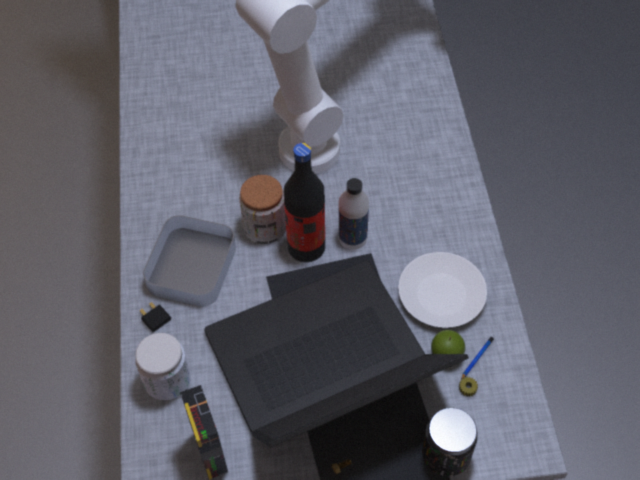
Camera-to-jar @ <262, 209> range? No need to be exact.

1.8 m

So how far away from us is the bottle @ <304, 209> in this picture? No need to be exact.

1.7 m

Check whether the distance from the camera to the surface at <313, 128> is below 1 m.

No

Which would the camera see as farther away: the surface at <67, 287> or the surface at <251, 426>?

The surface at <67, 287>

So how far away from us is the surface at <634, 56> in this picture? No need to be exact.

3.2 m

